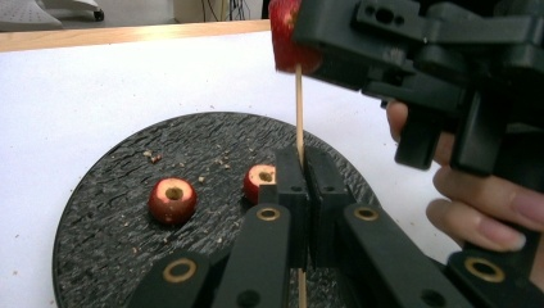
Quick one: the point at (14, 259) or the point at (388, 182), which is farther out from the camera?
point at (388, 182)

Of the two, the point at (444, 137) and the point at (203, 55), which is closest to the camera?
point at (444, 137)

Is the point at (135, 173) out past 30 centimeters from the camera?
no

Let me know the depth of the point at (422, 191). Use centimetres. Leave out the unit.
26.8

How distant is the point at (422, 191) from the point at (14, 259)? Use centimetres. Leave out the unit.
31.2

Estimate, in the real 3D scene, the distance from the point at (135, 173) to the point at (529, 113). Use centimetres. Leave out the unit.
21.9

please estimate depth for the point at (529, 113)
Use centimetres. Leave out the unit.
11.2

